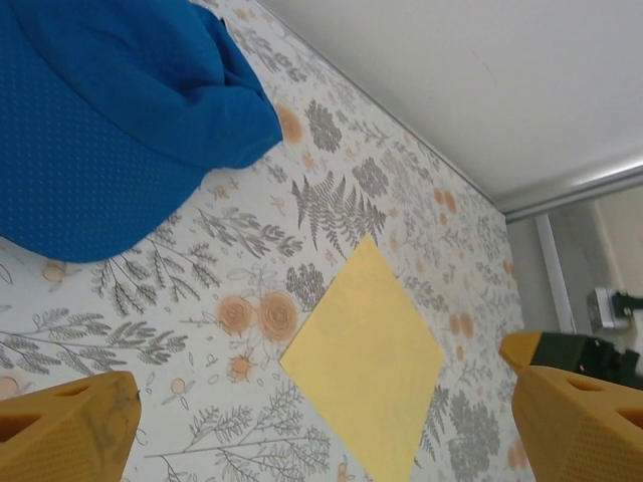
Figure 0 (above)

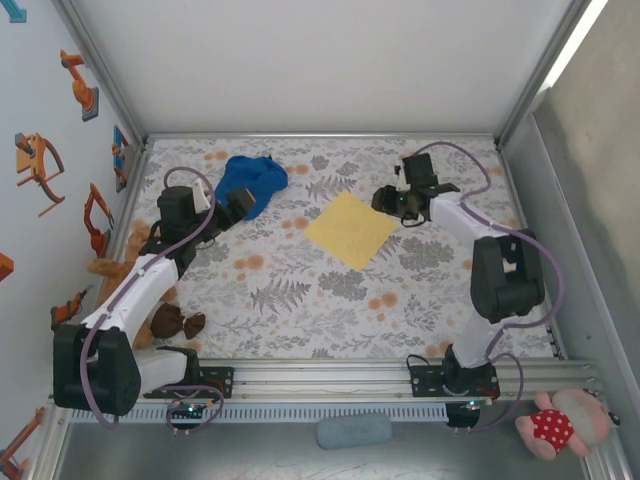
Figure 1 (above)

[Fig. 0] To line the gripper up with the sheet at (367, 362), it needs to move 4.5 cm right.
